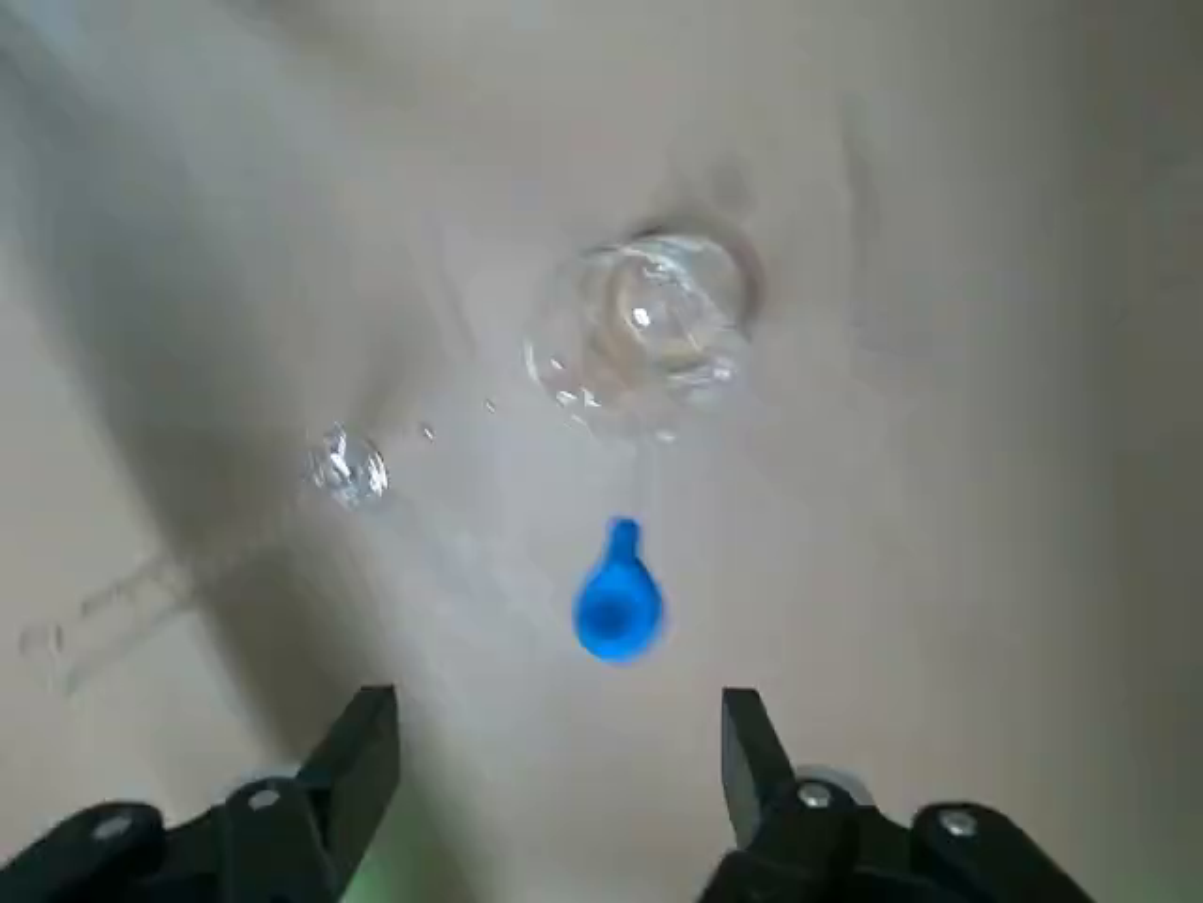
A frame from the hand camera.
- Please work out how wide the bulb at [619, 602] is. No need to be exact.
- The real-world width of the bulb at [619, 602] is close to 3 centimeters.
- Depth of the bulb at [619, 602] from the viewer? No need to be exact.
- The distance between the lens and the bulb at [619, 602] is 24 centimeters.
